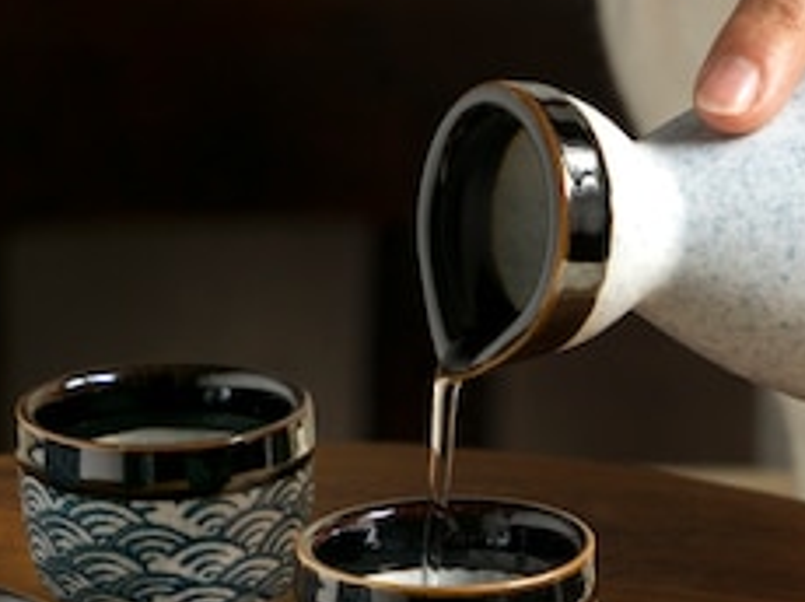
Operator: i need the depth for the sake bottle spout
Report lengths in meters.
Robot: roughly 0.930 m
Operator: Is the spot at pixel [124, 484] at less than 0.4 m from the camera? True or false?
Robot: false
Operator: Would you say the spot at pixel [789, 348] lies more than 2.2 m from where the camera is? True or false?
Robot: false
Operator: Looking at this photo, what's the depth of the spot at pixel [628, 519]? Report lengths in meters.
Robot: roughly 1.046 m
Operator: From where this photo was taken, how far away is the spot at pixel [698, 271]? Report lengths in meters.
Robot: roughly 0.920 m
